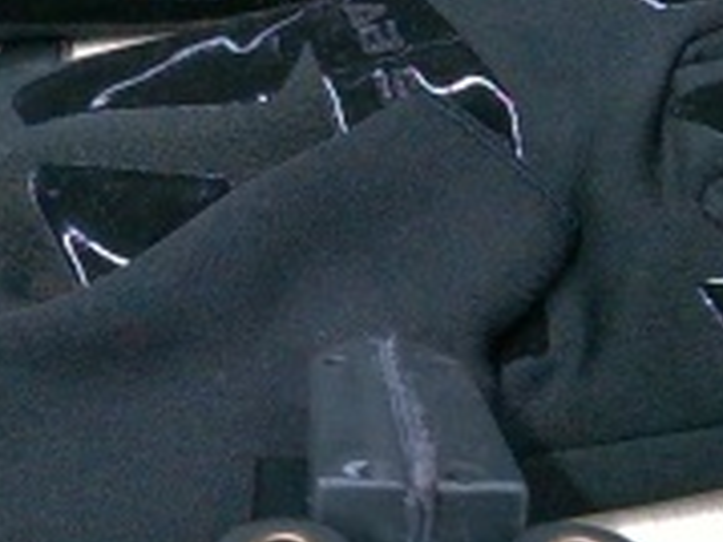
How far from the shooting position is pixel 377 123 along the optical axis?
134mm

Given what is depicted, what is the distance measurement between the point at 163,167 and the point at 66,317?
3.0cm

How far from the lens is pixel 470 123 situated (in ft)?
0.442

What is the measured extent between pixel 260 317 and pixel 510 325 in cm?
3.4

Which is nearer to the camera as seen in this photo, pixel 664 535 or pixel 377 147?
pixel 664 535

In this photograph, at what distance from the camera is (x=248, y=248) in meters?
0.122

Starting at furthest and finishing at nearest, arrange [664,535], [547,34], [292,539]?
[547,34] > [664,535] > [292,539]

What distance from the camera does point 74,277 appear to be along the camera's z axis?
0.414ft

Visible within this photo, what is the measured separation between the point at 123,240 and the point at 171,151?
1.7cm

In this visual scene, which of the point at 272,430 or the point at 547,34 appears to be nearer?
the point at 272,430

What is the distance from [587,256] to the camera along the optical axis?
0.406ft

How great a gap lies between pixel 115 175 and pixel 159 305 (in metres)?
0.027

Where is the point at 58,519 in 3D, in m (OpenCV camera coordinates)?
(-0.039, 0.032, 0.108)

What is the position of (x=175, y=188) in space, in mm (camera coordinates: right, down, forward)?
(-29, -12, 133)

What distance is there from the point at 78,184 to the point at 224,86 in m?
0.030

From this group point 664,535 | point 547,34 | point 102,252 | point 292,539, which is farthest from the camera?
point 547,34

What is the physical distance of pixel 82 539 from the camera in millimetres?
107

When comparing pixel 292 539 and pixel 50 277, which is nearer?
pixel 292 539

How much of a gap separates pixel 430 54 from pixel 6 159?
0.070 meters

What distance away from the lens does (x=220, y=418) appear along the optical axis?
0.378ft

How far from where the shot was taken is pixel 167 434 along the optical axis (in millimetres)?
114

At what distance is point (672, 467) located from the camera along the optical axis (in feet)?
0.353

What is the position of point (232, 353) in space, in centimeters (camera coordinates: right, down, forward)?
(-1.8, 1.2, 12.0)
